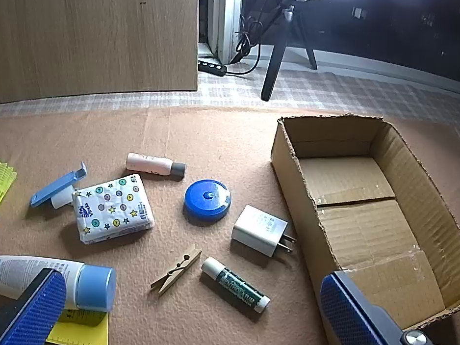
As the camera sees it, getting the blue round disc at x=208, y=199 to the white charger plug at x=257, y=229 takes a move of 5 cm right, 3 cm down and 4 cm back.
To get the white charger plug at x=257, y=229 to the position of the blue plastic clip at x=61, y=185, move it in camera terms 21 cm left, 4 cm up and 4 cm forward.
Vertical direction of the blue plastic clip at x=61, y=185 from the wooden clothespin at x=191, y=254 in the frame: up
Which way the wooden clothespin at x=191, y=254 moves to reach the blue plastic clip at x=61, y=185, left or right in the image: left.
